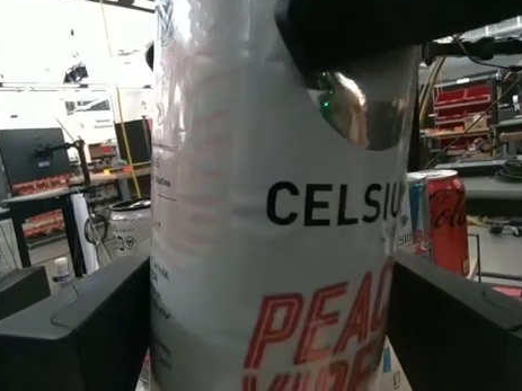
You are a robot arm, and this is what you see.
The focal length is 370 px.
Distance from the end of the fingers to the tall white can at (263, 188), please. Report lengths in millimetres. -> That's about 48 mm.
